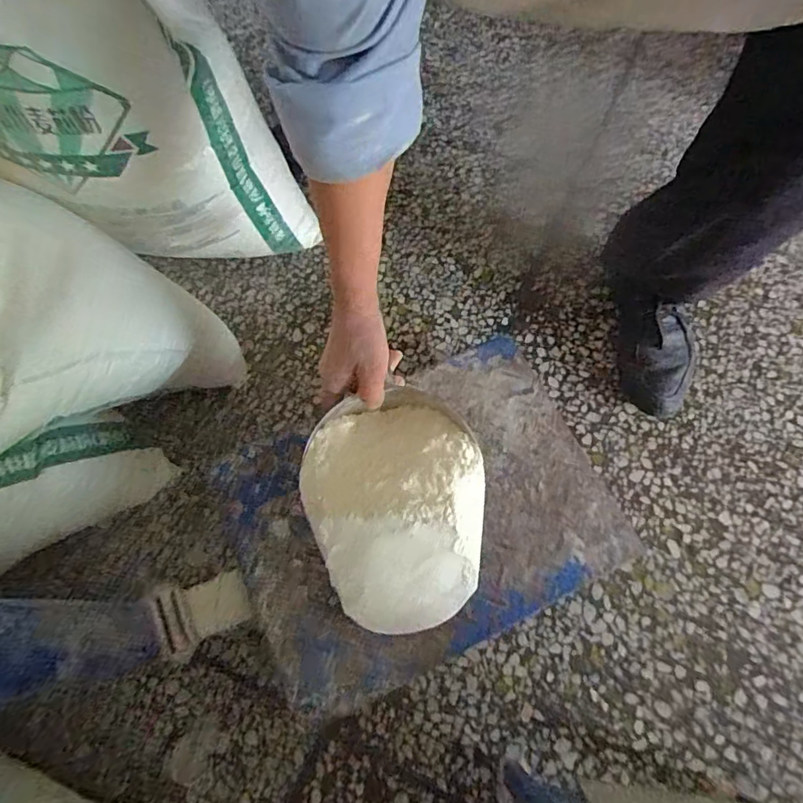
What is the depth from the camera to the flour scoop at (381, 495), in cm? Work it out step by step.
Edges: (393, 387), (393, 636)
Real size across the view ≈ 24.3 cm
Size in the image = 636 - 387 = 249 px
Focal length ≈ 520 px
Depth = focal length × real size / size in the image = 520 × 24.3 / 249 = 50.7 cm
